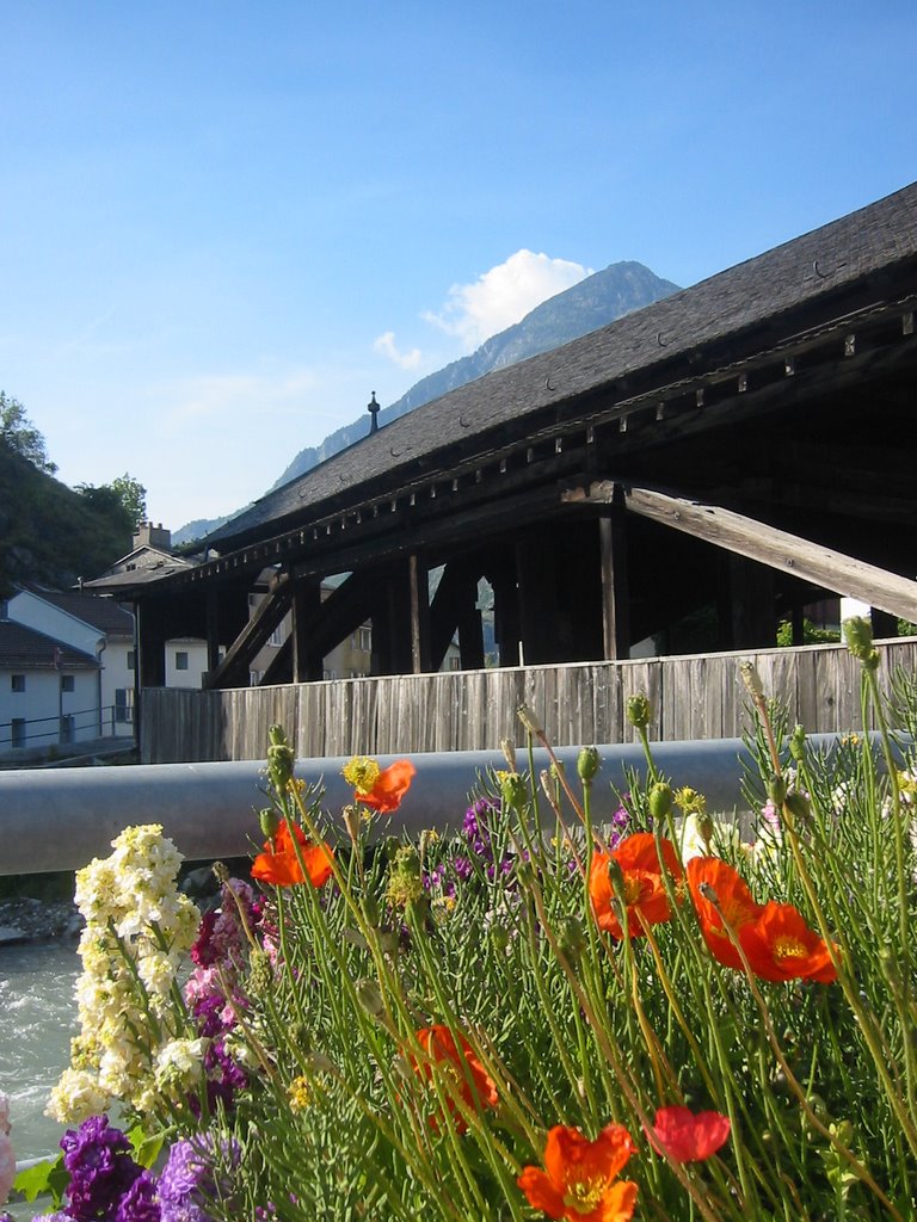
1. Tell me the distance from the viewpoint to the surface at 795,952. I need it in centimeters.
100.6 cm
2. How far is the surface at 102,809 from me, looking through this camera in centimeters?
107.7 cm
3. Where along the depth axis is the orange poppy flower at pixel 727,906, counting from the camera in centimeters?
101.3 cm
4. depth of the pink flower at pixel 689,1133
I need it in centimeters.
98.2 cm
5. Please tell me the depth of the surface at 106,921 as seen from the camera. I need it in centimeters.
105.6 cm
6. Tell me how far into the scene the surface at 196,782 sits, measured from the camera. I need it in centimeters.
108.7 cm
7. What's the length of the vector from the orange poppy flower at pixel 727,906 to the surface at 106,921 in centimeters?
34.0 cm
